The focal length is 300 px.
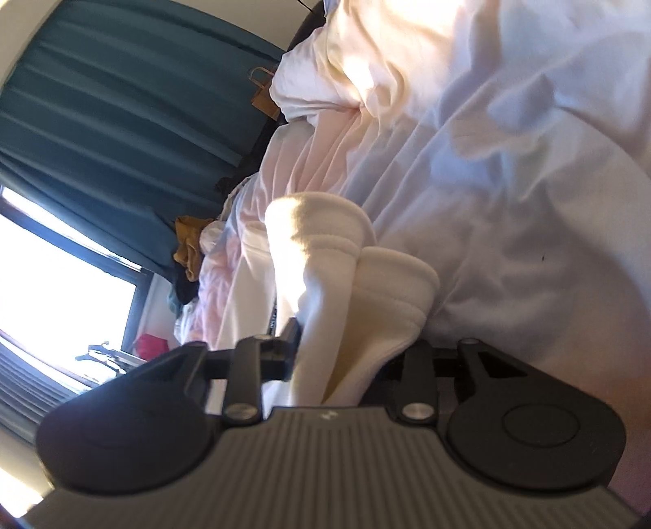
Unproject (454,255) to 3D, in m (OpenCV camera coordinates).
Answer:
(0.059, 0.000, 0.138)

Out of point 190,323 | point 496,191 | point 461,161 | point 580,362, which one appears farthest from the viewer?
point 190,323

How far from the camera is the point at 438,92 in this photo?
192 mm

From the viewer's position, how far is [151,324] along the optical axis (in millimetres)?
1477

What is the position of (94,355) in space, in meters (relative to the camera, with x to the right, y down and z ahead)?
(-1.109, 0.464, 1.038)

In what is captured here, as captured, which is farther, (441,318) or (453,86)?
(453,86)

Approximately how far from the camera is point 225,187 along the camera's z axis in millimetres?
1254

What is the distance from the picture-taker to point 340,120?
13.78 inches

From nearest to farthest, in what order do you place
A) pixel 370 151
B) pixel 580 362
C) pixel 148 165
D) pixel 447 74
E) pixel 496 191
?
pixel 580 362
pixel 496 191
pixel 447 74
pixel 370 151
pixel 148 165

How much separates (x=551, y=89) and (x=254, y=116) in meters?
1.720

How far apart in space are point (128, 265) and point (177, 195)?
56.7 centimetres

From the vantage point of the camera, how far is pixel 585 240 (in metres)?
0.080

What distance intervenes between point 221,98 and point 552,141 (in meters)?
1.775

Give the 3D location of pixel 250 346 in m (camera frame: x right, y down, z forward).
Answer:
(-0.026, 0.028, 0.090)

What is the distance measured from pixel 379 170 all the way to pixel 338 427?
0.208 meters

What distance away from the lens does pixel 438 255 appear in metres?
0.147

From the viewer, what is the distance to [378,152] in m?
0.240

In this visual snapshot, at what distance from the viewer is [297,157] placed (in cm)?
39.2

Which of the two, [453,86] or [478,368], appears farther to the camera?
[453,86]

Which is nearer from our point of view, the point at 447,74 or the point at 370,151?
the point at 447,74

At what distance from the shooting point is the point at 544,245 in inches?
3.82

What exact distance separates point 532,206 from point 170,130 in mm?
1725

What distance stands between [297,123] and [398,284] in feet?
1.515
